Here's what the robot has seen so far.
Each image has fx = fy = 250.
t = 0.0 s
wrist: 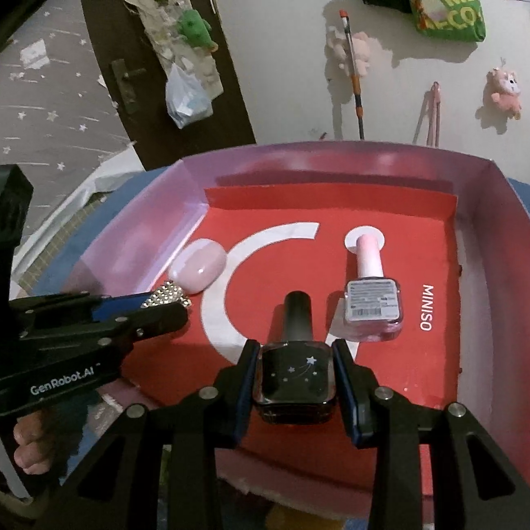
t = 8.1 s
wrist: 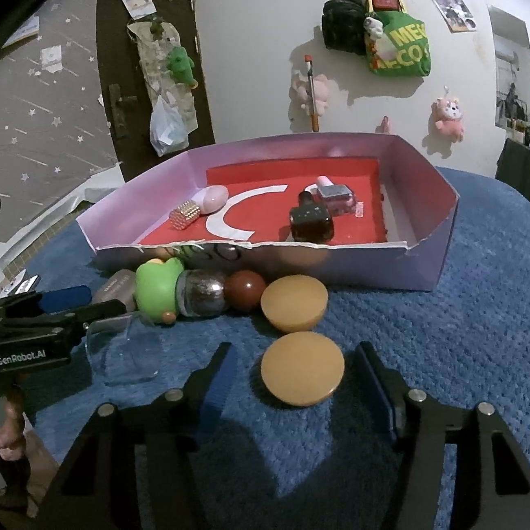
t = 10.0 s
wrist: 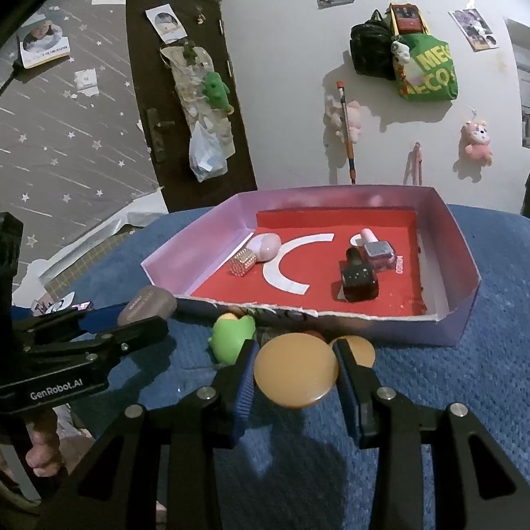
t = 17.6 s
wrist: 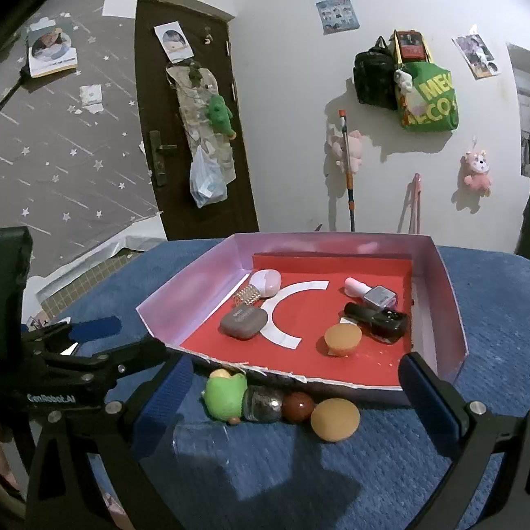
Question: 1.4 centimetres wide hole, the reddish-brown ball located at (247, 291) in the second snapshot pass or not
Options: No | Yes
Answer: No

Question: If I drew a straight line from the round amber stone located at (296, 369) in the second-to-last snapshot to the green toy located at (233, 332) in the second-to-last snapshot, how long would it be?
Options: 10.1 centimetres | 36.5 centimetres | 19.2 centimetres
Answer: 10.1 centimetres

